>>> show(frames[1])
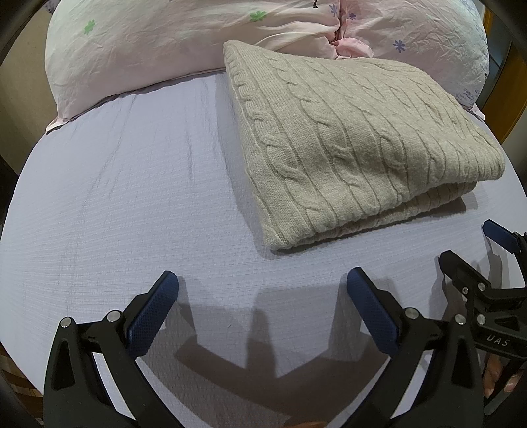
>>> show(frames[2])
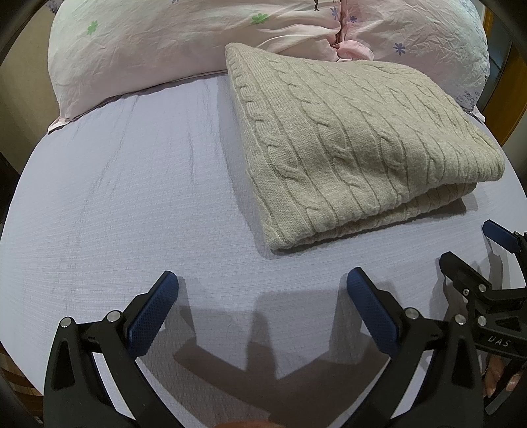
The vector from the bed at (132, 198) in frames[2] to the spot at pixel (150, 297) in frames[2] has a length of 0.106 m.
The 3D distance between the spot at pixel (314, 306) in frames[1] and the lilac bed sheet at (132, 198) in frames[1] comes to 0.163 m.
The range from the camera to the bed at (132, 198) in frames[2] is 0.151 m.
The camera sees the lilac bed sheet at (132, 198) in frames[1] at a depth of 0.150 m.
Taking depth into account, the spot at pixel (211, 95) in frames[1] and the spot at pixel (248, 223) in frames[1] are 0.179 m apart.
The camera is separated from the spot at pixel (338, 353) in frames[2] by 0.100 m.
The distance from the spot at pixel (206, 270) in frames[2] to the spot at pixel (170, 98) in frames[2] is 0.230 m.
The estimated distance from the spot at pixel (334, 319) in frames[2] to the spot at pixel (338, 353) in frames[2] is 0.024 m.
